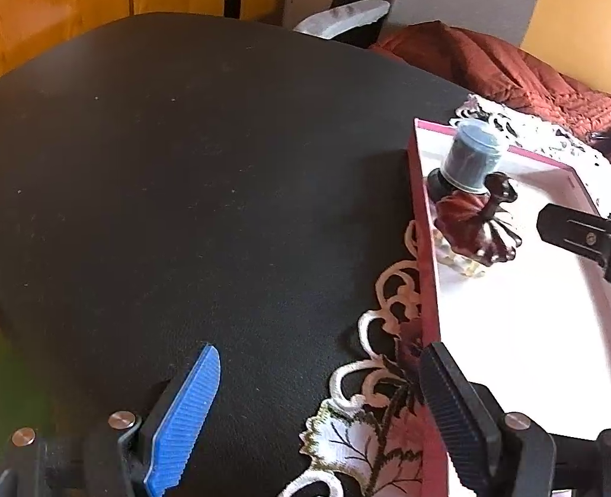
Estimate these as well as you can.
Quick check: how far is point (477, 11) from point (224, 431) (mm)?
1057 mm

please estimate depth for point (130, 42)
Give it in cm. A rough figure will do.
46 cm

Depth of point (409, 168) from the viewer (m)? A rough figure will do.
0.31 m

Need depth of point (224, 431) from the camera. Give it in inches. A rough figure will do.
6 in

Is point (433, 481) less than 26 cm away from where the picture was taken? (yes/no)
yes

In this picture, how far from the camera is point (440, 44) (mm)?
699 mm

